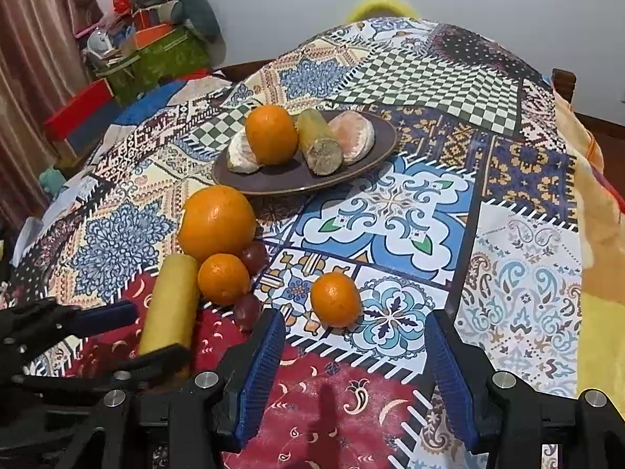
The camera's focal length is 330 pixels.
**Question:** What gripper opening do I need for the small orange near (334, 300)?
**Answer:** approximately 29 millimeters

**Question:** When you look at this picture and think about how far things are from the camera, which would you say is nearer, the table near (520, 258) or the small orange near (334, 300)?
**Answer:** the small orange

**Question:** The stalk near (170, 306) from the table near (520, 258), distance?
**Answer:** approximately 253 millimeters

